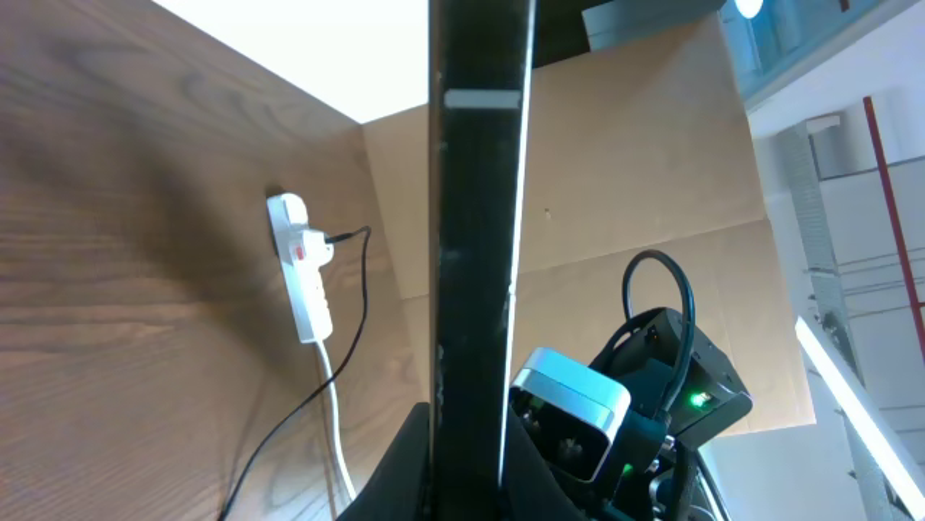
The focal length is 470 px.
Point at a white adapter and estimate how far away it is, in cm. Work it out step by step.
Location: (304, 251)
Endpoints: (292, 194), (326, 336)
Span in pixels = sqrt((326 - 292)^2 + (336 - 194)^2) = 146 px
Real span: about 20.4 cm
Distance from the camera = focal length * real span / span in pixels = 470 * 20.4 / 146 = 65.7 cm
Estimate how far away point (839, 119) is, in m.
2.77
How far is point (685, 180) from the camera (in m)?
0.93
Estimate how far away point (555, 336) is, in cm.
100.4
